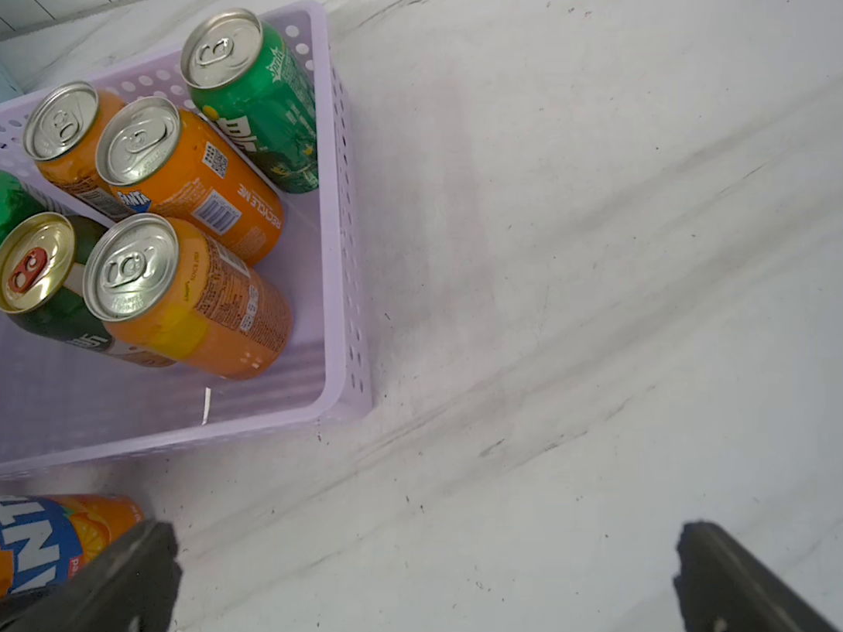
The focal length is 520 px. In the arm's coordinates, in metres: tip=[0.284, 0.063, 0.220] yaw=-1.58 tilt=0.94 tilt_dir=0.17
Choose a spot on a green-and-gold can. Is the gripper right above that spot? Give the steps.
Green-and-gold can: pixel (241, 71)
Spot straight below the gripper: (522, 533)
Error right in the picture: about -0.130 m
Error up in the picture: about 0.216 m
Picture right, in the arm's axes = (cos(yaw), sin(yaw)) = (cos(-1.58), sin(-1.58)) = (-0.009, -1.000)
Picture up, in the arm's axes = (-sin(yaw), cos(yaw)) = (1.000, -0.009)
Move = error right * picture right + error up * picture up = -0.130 * (-0.009, -1.000) + 0.216 * (1.000, -0.009) = (0.217, 0.128) m
Target = tip + move = (0.284, 0.063) + (0.217, 0.128) = (0.501, 0.191) m
Distance to move = sqrt(0.217^2 + 0.128^2) = 0.252 m
Lined up (within 0.02 m)? 0.252 >= 0.02, so no
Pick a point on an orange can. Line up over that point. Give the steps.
Orange can: pixel (169, 168)
Spot straight below the gripper: (522, 533)
Error right in the picture: about -0.170 m
Error up in the picture: about 0.165 m
Picture right, in the arm's axes = (cos(yaw), sin(yaw)) = (cos(-1.58), sin(-1.58)) = (-0.009, -1.000)
Picture up, in the arm's axes = (-sin(yaw), cos(yaw)) = (1.000, -0.009)
Move = error right * picture right + error up * picture up = -0.170 * (-0.009, -1.000) + 0.165 * (1.000, -0.009) = (0.167, 0.169) m
Target = tip + move = (0.284, 0.063) + (0.167, 0.169) = (0.451, 0.232) m
Distance to move = sqrt(0.167^2 + 0.169^2) = 0.238 m
Lined up before moving (within 0.02 m)? 0.238 >= 0.02, so no
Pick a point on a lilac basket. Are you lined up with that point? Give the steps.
Lilac basket: pixel (61, 403)
Spot straight below the gripper: (522, 533)
Error right in the picture: about -0.327 m
Error up in the picture: about 0.075 m
Picture right, in the arm's axes = (cos(yaw), sin(yaw)) = (cos(-1.58), sin(-1.58)) = (-0.009, -1.000)
Picture up, in the arm's axes = (-sin(yaw), cos(yaw)) = (1.000, -0.009)
Move = error right * picture right + error up * picture up = -0.327 * (-0.009, -1.000) + 0.075 * (1.000, -0.009) = (0.078, 0.326) m
Target = tip + move = (0.284, 0.063) + (0.078, 0.326) = (0.362, 0.389) m
Distance to move = sqrt(0.078^2 + 0.326^2) = 0.335 m
Lined up (within 0.02 m)? 0.335 >= 0.02, so no
